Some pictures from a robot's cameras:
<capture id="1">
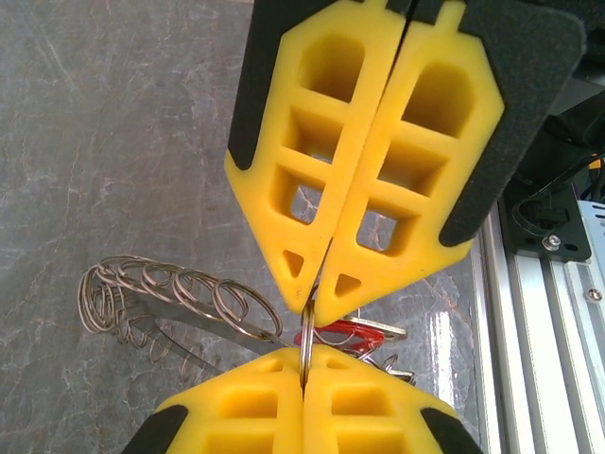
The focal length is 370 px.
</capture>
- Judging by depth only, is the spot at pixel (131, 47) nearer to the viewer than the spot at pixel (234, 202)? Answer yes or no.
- No.
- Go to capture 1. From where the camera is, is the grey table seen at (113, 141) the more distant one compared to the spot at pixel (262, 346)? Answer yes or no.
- Yes.
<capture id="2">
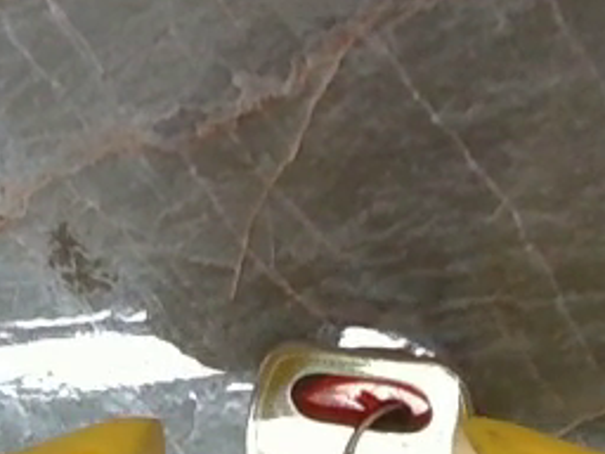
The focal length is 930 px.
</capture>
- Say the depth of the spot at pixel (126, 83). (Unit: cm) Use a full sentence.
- The camera is separated from the spot at pixel (126, 83) by 9.5 centimetres.
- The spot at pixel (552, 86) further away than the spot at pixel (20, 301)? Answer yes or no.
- No.
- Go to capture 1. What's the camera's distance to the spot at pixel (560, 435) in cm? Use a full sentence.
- The camera is separated from the spot at pixel (560, 435) by 24.8 centimetres.
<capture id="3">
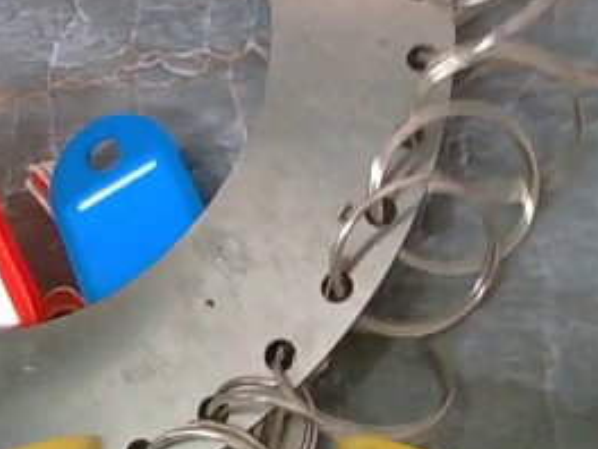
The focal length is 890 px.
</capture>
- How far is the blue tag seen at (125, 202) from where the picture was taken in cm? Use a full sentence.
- The z-distance from the camera to the blue tag seen at (125, 202) is 13.0 centimetres.
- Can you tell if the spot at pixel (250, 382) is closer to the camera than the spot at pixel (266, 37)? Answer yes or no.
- Yes.
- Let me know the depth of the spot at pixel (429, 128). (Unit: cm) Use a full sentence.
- The spot at pixel (429, 128) has a depth from the camera of 12.2 centimetres.
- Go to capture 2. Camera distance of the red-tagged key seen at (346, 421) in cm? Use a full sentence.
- Relative to the camera, the red-tagged key seen at (346, 421) sits at a depth of 10.2 centimetres.
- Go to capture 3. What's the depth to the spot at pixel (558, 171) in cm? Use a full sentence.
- Relative to the camera, the spot at pixel (558, 171) sits at a depth of 12.4 centimetres.
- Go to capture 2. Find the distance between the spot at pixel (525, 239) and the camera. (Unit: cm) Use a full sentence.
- The camera's distance to the spot at pixel (525, 239) comes out to 9.4 centimetres.
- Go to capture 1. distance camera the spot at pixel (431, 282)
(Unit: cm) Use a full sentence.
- The range from the camera to the spot at pixel (431, 282) is 30.4 centimetres.
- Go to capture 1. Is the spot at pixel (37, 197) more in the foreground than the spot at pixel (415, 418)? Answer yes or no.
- No.
